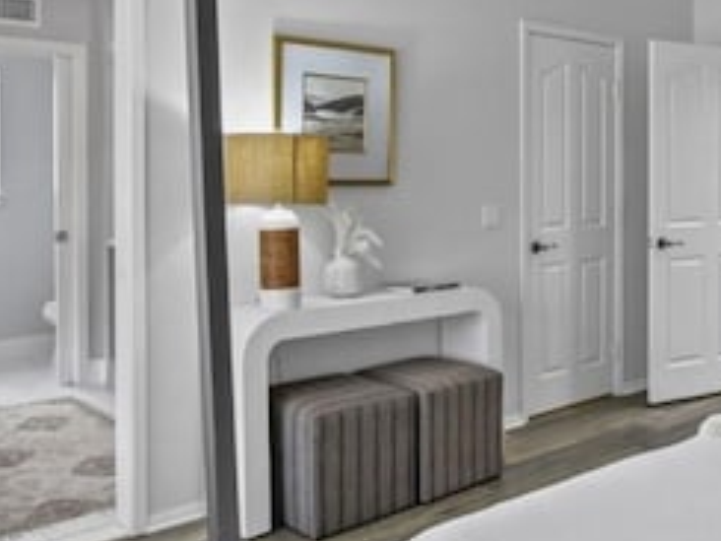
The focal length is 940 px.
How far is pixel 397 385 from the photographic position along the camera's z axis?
3.69 meters

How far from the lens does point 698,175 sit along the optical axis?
4884 mm

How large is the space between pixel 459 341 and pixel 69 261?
250 centimetres

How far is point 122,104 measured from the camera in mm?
3353

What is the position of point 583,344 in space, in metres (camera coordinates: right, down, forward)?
(1.18, 0.38, 4.93)

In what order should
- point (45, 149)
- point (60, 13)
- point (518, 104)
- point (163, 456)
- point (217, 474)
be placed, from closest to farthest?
point (217, 474) < point (163, 456) < point (518, 104) < point (60, 13) < point (45, 149)

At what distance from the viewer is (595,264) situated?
493cm

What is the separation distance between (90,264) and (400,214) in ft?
7.28

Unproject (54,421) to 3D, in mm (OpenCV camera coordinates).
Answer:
(-1476, 711, 4939)

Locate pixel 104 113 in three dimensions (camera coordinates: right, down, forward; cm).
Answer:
(-143, -90, 542)

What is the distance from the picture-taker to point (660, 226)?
480 centimetres

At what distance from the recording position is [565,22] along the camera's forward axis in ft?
15.1

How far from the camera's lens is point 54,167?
574cm

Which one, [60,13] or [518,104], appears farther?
[60,13]

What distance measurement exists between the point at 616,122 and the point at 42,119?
3624mm

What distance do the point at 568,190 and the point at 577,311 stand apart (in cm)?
64

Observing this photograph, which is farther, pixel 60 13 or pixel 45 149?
pixel 45 149

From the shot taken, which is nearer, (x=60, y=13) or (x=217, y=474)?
(x=217, y=474)

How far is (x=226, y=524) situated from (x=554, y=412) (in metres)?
3.52

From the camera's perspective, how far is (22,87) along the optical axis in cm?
612

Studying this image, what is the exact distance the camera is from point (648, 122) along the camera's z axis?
483 centimetres

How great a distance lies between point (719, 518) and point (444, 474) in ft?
7.25

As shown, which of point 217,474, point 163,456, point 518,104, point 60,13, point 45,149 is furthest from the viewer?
point 45,149
